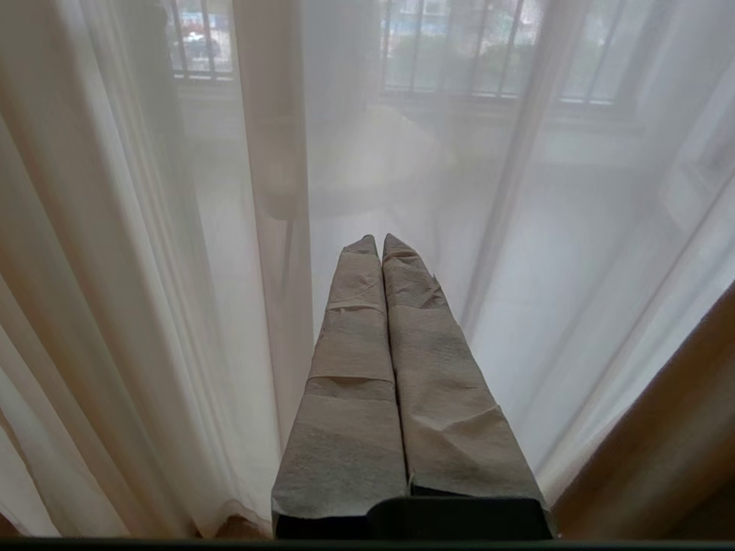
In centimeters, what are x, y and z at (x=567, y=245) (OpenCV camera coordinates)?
(17.4, -2.6, 44.6)

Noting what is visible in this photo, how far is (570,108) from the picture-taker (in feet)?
1.24

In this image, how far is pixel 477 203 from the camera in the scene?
43.2cm

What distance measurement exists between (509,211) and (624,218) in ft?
0.31

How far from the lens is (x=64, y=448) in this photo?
0.60 meters

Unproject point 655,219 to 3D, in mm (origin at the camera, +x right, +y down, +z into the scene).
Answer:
(238, -46, 425)

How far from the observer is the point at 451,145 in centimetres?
40.6

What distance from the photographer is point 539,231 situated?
44.1 cm

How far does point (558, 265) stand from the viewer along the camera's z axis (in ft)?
1.51

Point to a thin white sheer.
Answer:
[76, 268]

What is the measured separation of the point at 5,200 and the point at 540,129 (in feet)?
1.42

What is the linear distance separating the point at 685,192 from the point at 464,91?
0.20 meters

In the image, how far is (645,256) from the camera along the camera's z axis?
446mm

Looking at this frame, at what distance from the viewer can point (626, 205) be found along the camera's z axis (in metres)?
0.42

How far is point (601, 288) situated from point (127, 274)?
43.8 centimetres
